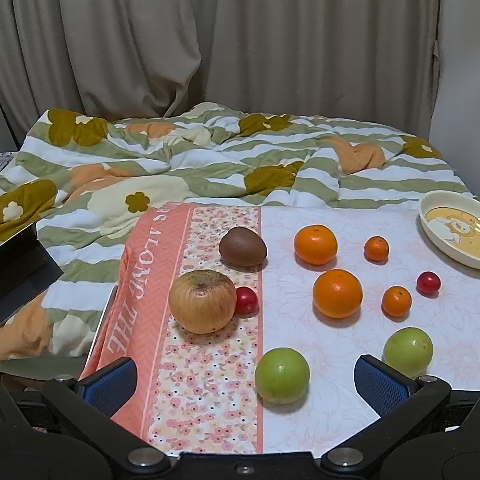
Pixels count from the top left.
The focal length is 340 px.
Q1. At what distance from the camera does the green-striped flowered quilt at (201, 157) appear in inches? Roughly is fine.
A1. 40

Q2. How wide is the round pale-green fruit at (282, 376), for grasping purposes in inches? Roughly is fine.
A2. 2

Q3. Which is closest to the camera between the desk at (473, 329) and the round pale-green fruit at (282, 376)?
A3. round pale-green fruit

